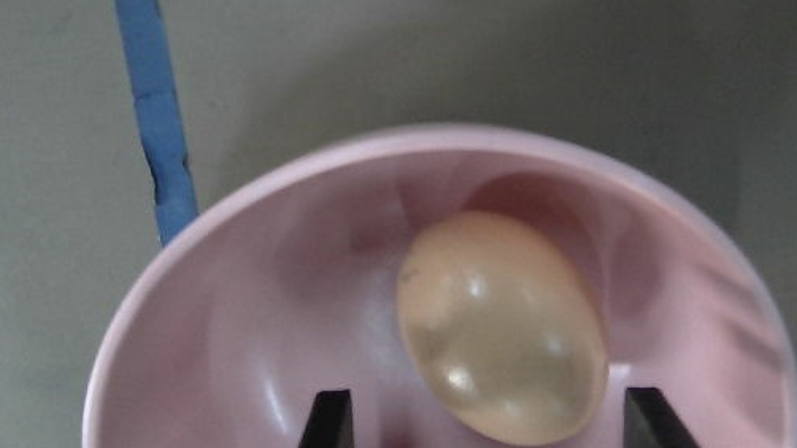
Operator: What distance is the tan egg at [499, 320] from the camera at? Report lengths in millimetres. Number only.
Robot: 154
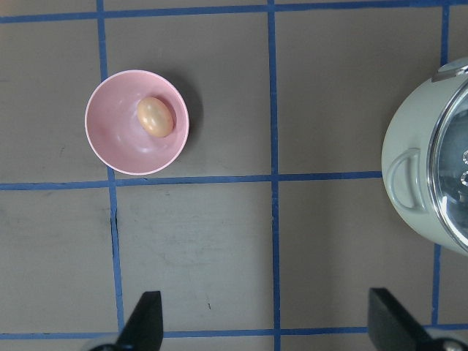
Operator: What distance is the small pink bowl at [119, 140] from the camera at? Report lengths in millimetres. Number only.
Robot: 479
